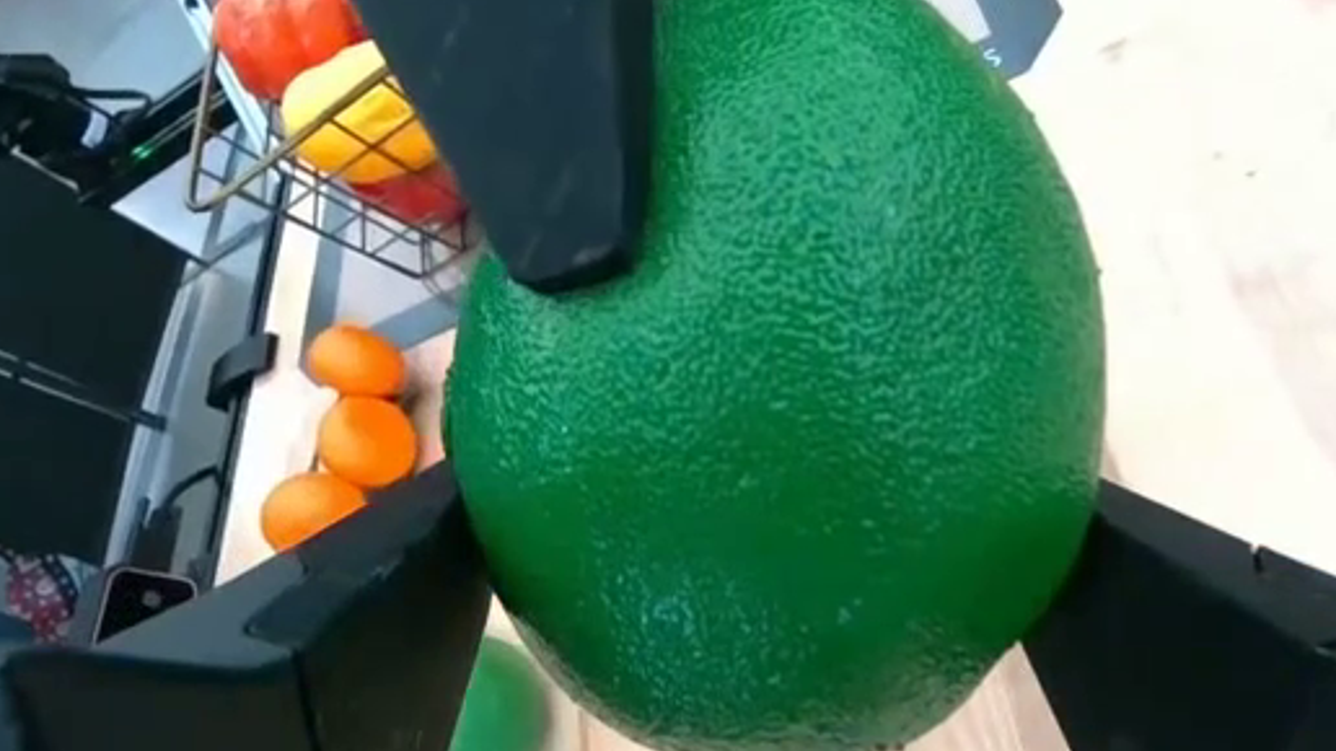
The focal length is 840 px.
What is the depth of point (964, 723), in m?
0.23
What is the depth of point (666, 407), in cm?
6.9
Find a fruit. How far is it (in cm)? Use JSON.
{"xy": [775, 428], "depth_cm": 6.8}
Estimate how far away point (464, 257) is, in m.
0.44
